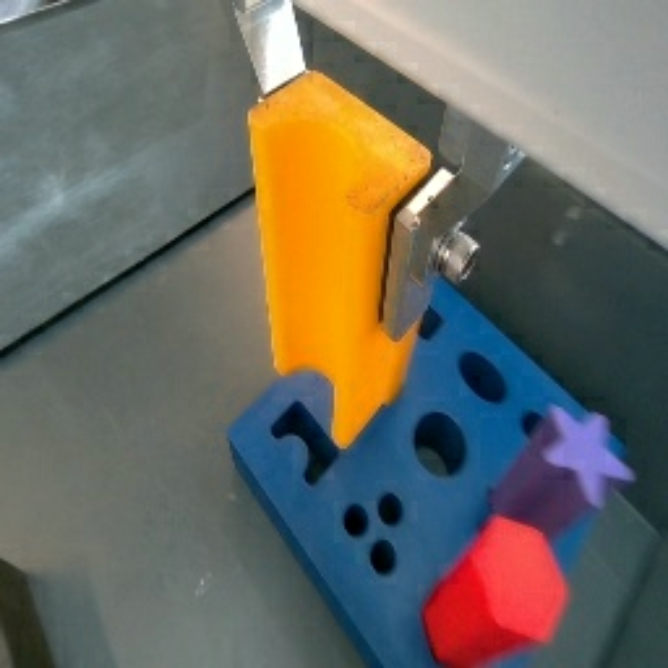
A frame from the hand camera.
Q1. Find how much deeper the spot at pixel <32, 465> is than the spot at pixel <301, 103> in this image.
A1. 0.225 m

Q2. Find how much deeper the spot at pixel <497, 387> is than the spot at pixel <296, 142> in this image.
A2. 0.235 m

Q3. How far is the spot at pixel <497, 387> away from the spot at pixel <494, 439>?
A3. 0.049 m

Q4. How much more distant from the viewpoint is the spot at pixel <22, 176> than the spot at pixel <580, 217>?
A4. 0.072 m

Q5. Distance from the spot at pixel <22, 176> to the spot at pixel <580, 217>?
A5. 0.517 m

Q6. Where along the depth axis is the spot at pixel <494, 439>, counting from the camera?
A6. 0.326 m

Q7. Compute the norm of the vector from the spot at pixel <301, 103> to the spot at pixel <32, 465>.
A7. 0.363 m

